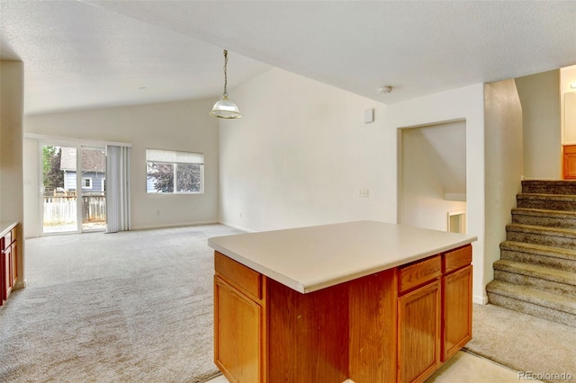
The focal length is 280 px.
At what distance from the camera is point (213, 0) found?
4.97 feet

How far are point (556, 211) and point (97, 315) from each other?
4995 millimetres

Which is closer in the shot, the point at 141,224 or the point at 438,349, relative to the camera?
the point at 438,349

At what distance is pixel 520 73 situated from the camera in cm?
250

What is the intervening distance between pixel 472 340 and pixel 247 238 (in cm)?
196

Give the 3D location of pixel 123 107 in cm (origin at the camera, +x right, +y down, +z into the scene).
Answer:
(-397, -203, 677)

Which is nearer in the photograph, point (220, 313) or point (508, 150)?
point (220, 313)

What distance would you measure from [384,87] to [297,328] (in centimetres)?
249

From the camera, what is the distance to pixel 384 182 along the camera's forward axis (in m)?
3.70

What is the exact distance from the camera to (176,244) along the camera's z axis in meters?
5.54

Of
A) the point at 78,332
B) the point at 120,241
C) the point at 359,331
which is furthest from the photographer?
the point at 120,241

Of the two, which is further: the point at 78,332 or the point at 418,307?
the point at 78,332

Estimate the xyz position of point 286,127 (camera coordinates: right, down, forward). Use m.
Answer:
(-0.03, -1.31, 5.68)

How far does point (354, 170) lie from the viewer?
416cm

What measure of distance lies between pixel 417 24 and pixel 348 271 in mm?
1597

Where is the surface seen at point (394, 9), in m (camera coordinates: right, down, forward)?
(0.61, -1.04, 1.60)

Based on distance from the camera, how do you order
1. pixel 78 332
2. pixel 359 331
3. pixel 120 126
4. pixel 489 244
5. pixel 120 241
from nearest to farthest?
pixel 359 331 → pixel 78 332 → pixel 489 244 → pixel 120 241 → pixel 120 126

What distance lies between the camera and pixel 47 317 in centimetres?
250

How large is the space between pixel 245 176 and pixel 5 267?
4.84 m

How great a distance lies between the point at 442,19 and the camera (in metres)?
1.70

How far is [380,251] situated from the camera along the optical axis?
5.01 ft

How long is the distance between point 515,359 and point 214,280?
7.03 ft

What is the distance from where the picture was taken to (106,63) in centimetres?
361
